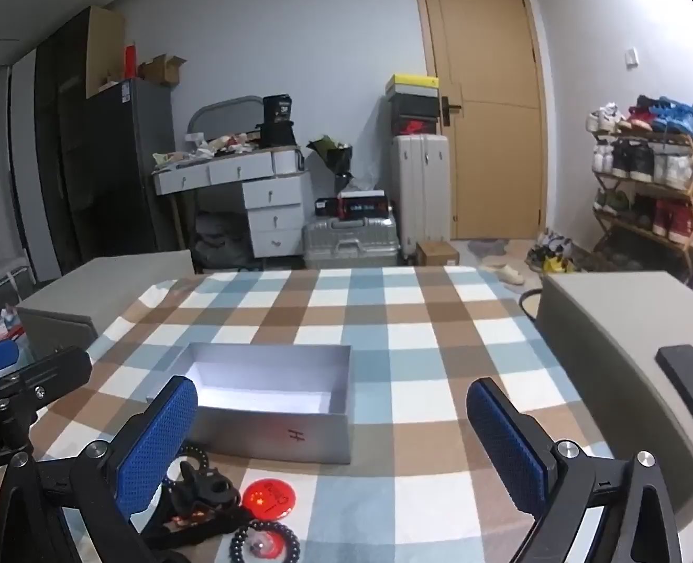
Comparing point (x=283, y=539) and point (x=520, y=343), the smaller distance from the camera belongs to point (x=283, y=539).
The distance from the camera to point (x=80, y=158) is 1.64 m.
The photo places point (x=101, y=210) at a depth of 1.79 m.
